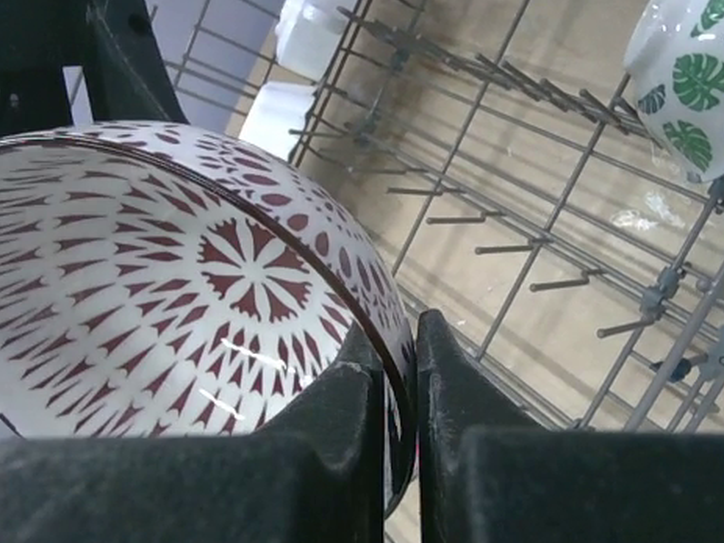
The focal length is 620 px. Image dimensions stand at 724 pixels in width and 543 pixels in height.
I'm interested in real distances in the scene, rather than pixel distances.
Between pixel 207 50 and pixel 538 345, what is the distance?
0.565 meters

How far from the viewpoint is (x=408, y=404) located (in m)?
0.111

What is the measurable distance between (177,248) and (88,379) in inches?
1.73

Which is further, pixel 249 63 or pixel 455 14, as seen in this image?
pixel 249 63

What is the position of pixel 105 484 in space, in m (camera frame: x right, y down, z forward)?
(-0.014, 0.012, 0.035)

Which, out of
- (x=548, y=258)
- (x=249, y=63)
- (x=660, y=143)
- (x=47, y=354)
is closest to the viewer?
(x=47, y=354)

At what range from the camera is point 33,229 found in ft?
0.519

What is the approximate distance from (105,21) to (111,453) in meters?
0.198

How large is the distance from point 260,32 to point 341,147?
267 millimetres

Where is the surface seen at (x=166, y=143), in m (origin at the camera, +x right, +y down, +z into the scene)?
(-0.038, -0.025, 0.121)

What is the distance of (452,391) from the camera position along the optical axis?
9.1 centimetres

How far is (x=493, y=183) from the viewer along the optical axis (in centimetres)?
48.6

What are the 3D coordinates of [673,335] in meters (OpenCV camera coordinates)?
(0.194, 0.040, 0.370)

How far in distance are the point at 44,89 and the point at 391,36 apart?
1.398 feet

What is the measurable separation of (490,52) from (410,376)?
0.460m

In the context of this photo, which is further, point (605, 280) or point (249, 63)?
point (249, 63)

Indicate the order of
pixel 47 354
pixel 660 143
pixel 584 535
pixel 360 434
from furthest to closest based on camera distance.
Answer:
pixel 660 143 → pixel 47 354 → pixel 360 434 → pixel 584 535

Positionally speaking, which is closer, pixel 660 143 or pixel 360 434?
pixel 360 434

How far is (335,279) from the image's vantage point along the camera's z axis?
109 mm

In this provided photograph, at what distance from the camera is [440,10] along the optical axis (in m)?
0.560

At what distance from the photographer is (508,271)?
1.522 feet

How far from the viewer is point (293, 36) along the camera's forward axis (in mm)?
503

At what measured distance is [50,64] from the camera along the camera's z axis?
8.32 inches
